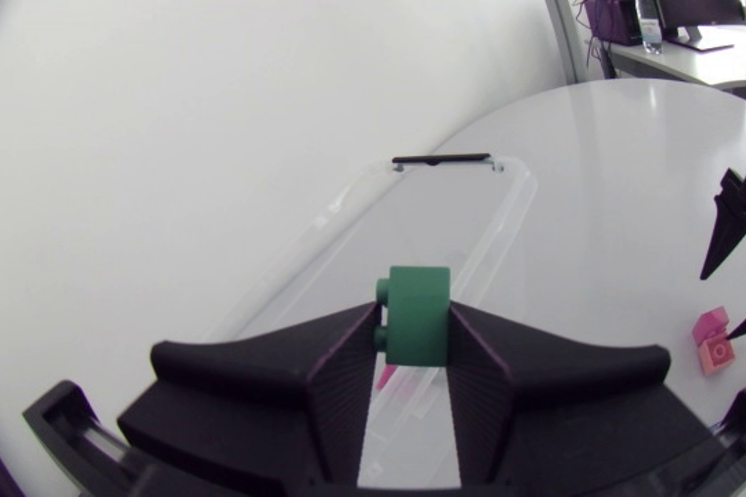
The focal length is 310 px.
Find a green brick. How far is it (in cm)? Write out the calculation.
Location: (419, 316)
Endpoints: (409, 367), (415, 267)
Size in the image = sqrt((415 - 409)**2 + (367 - 267)**2) = 100 px
Physical size ~ 3.4 cm
Distance = focal length * physical size / size in the image = 310 * 3.4 / 100 = 10.5 cm
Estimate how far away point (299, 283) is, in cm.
53.4
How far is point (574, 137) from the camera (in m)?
0.541
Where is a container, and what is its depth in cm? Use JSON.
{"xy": [457, 207], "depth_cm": 51.9}
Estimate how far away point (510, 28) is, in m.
0.863
